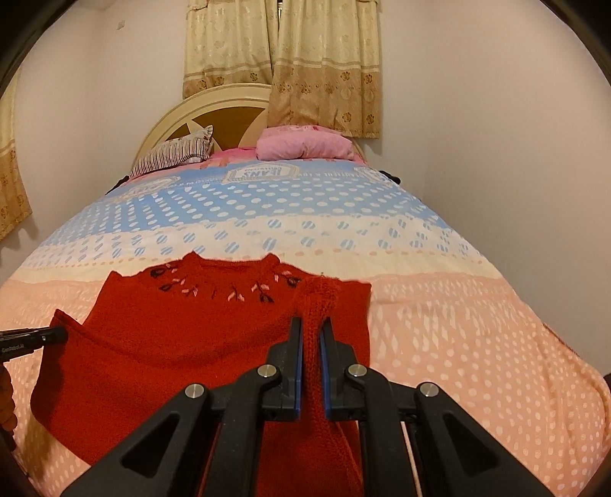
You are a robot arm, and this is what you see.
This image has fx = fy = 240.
Question: Check if the headboard near (214, 111) is closer to camera than the pink pillow near (302, 147).
Answer: No.

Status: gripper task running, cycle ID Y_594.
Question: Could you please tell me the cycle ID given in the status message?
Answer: The cycle ID is Y_594.

Question: Depth to the striped pillow near (172, 153), please. Use millimetres.
Answer: Its depth is about 1176 mm.

Question: distance camera point (449, 125)
Use millimetres.
Answer: Roughly 1177 mm.

Question: What is the distance between the camera and the red knitted sweater near (183, 337) in millimetres?
Answer: About 226 mm.

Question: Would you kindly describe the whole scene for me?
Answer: A red garment is spread over a bed with a patterned cover, and black gripper jaws reach in from the bottom and left edges. Two pillows rest near a curved headboard, with curtains hanging behind it. The walls are plain and pale.

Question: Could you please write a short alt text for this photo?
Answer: Black grippers handle a red garment on a bed in a pale-walled bedroom.

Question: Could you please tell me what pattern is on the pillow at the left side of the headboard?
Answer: Stripes

